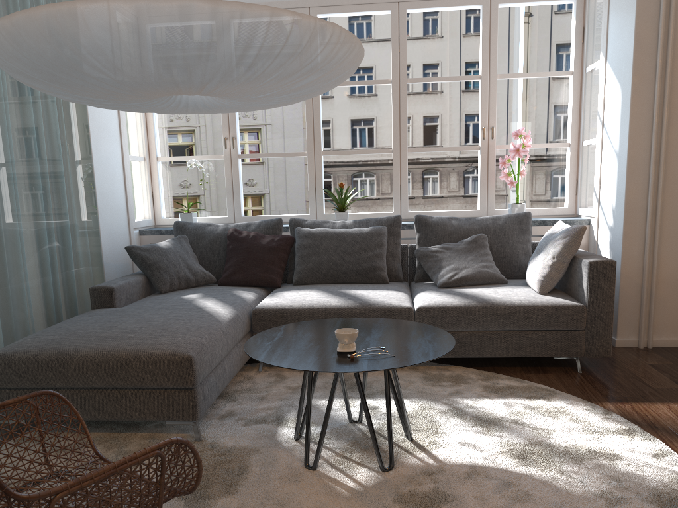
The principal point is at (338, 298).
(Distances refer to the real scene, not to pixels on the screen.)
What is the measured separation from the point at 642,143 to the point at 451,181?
54.4 metres

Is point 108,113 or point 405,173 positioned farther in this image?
point 405,173

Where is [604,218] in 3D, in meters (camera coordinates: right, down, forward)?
(1.84, -0.55, 4.04)

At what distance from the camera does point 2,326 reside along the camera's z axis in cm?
300

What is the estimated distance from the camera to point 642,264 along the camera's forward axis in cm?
375

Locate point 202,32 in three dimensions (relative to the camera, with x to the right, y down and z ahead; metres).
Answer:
(-0.42, -0.81, 1.79)

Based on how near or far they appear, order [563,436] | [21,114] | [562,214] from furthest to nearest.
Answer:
[562,214], [21,114], [563,436]

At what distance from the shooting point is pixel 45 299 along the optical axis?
3.38 meters

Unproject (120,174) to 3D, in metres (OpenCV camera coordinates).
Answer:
(-1.62, -0.91, 4.35)

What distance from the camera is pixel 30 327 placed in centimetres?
323

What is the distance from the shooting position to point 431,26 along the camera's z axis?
179ft

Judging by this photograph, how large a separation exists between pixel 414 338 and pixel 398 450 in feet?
1.54

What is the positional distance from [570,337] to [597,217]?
128 centimetres

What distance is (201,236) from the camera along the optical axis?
14.0 ft

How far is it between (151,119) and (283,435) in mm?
3286

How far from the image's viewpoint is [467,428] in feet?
8.53

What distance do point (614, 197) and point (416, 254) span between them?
134 centimetres

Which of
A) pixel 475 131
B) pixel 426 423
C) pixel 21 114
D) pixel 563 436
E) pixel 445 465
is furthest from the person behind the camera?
pixel 475 131

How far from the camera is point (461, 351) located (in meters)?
3.37

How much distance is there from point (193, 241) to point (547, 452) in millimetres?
2884

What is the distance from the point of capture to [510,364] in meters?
3.55

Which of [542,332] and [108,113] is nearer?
[542,332]

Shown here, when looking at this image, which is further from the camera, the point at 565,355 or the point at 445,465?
the point at 565,355
